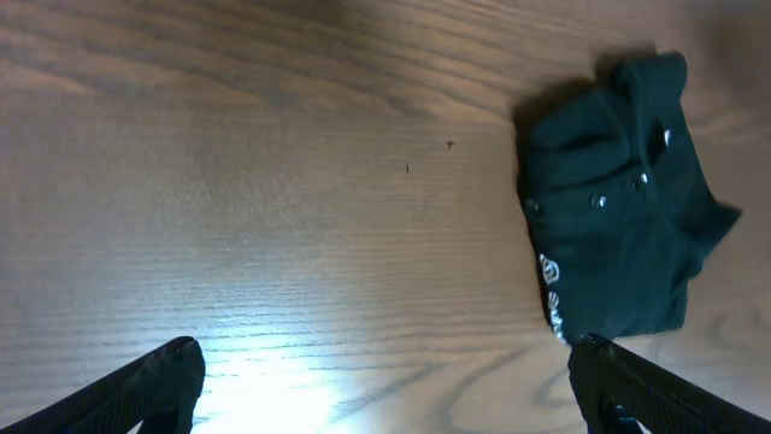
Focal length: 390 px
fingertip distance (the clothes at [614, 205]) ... 250 mm
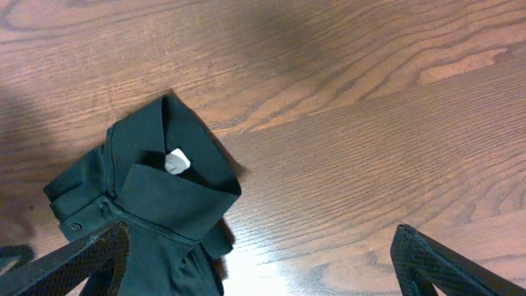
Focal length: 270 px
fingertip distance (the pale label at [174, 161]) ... 243 mm
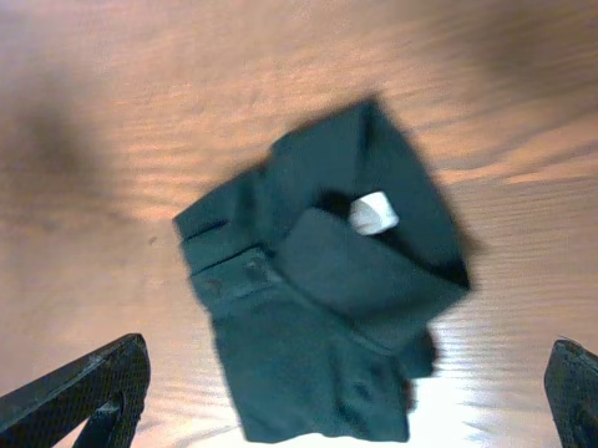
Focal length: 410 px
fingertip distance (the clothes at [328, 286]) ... 179 mm
